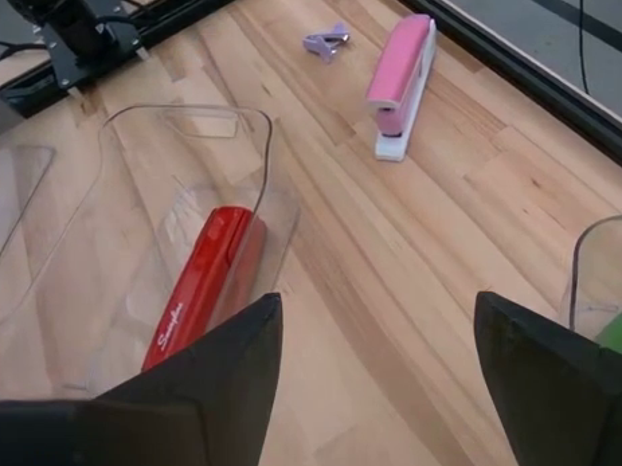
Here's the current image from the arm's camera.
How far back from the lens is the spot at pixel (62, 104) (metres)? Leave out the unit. 0.626
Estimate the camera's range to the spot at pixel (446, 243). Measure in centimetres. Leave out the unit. 36.4
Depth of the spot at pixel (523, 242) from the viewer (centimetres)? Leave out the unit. 34.5
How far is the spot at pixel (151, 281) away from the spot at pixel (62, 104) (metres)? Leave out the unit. 0.353
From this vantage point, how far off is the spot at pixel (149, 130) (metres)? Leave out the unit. 0.546
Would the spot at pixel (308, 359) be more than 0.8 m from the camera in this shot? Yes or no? No
